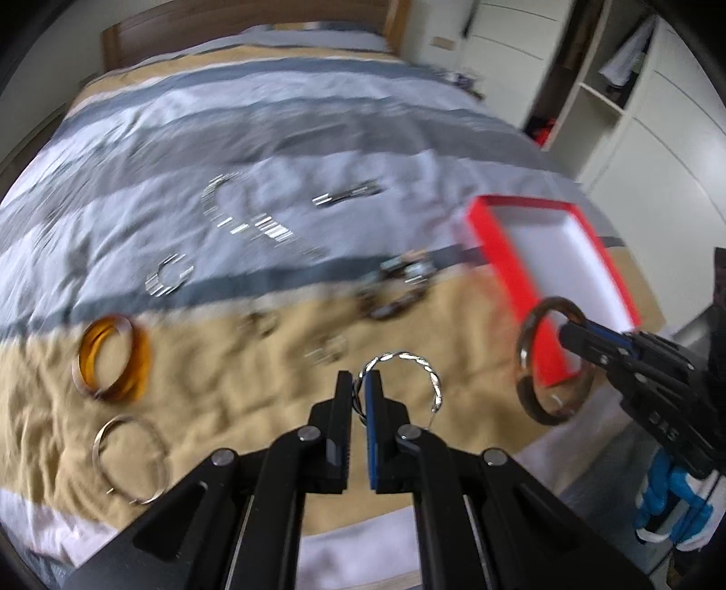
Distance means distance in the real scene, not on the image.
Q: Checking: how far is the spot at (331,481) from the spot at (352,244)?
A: Around 21.1 cm.
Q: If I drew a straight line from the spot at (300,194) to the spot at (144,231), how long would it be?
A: About 17.7 cm apart.
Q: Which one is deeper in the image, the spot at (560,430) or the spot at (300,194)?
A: The spot at (300,194) is further away.
